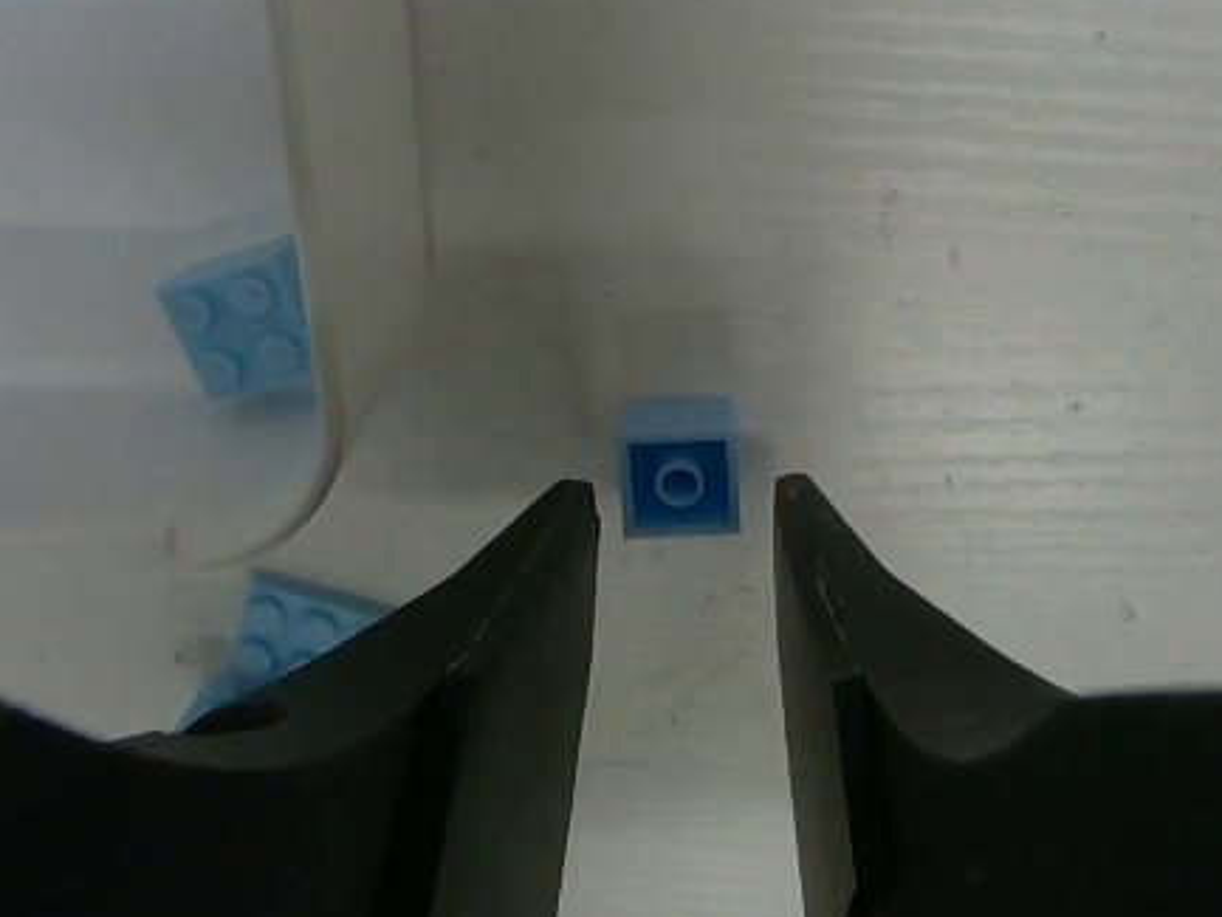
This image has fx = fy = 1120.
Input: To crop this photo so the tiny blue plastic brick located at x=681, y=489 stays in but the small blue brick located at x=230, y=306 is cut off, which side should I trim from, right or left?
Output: left
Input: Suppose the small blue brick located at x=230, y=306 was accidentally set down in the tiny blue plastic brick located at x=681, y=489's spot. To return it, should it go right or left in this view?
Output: left
